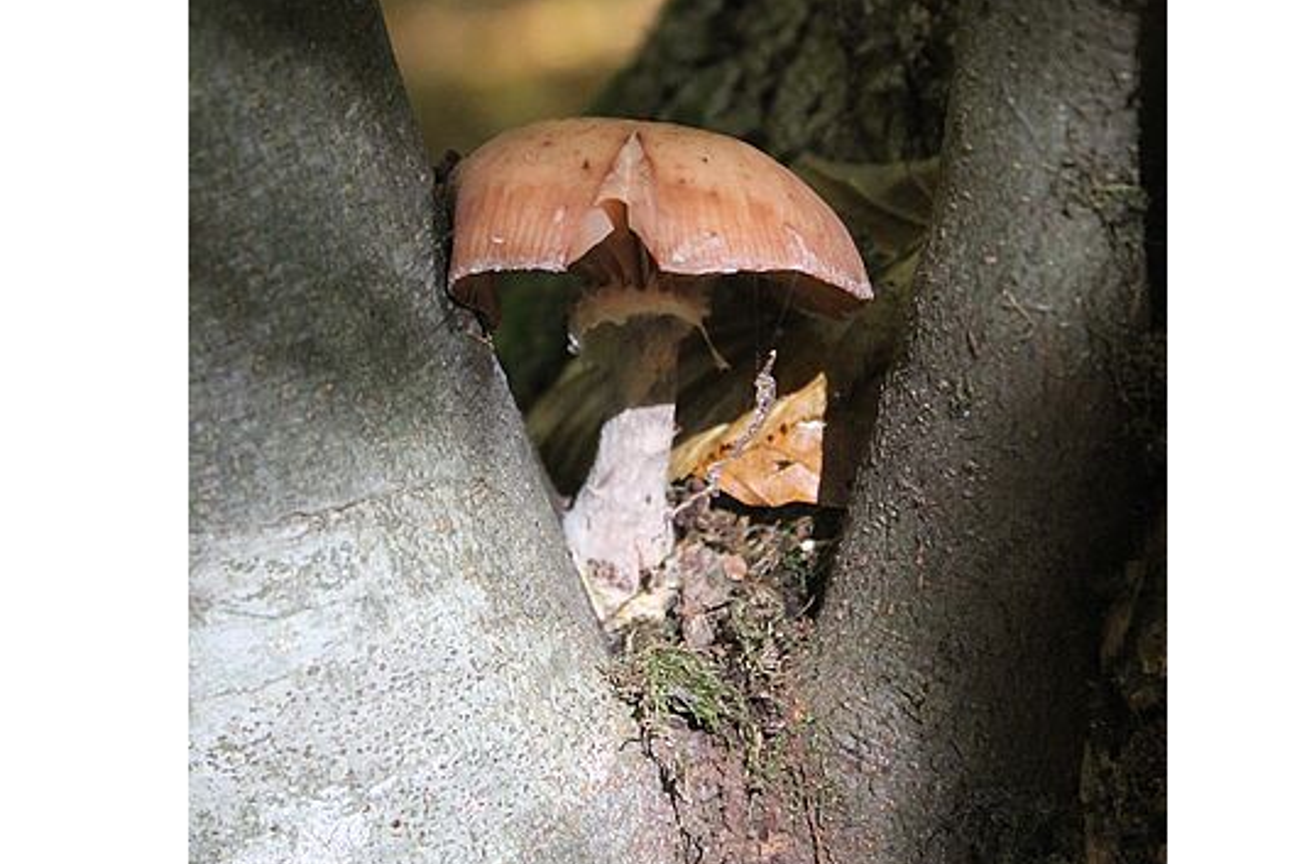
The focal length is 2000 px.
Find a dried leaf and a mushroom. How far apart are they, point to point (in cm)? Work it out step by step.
Dried leaf: at (764, 451), depth ~ 37.7 cm
Mushroom: at (639, 290), depth ~ 35.9 cm
Gap in the image plane ~ 3.8 cm
Depth gap = 37.7 - 35.9 = 1.8 cm
Total distance = sqrt(gap in the image plane**2 + depth gap**2) = sqrt(3.8**2 + 1.8**2) = 4.2 cm
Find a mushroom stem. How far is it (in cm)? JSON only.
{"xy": [630, 468], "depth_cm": 37.6}
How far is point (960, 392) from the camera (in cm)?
33.3
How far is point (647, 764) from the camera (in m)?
0.349
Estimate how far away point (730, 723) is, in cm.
35.8
